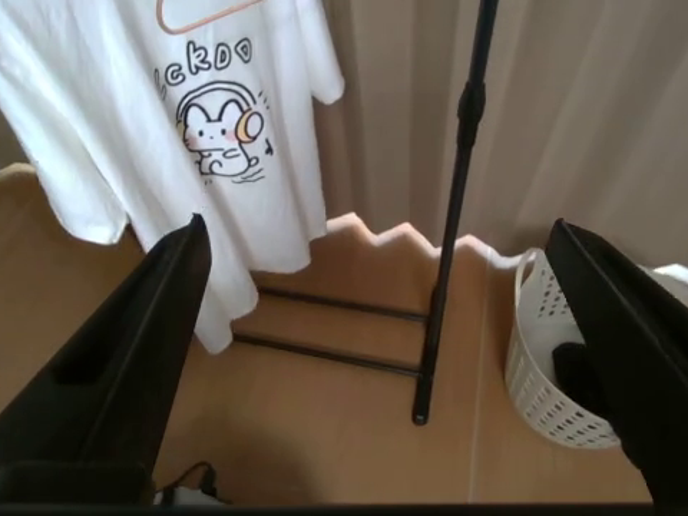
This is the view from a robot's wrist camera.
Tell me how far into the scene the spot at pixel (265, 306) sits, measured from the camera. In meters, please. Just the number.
1.418

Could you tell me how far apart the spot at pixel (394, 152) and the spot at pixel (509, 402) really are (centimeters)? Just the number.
72.0

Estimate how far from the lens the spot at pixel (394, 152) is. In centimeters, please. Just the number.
124.2

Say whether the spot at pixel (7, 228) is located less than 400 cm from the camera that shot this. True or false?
True

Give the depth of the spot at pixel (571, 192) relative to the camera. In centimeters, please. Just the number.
117.1

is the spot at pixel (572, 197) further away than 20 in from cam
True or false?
True

